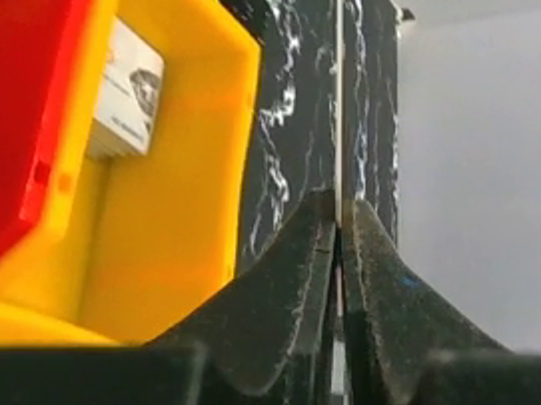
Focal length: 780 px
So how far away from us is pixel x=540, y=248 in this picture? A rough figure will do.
About 0.77 meters.
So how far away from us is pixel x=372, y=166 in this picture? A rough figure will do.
About 0.76 meters.
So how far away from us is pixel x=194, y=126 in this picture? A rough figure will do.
About 0.39 meters.
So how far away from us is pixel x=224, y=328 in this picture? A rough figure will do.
About 0.09 meters.
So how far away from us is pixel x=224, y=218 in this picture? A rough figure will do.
About 0.37 meters.
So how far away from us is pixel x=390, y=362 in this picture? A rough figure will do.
About 0.07 meters.
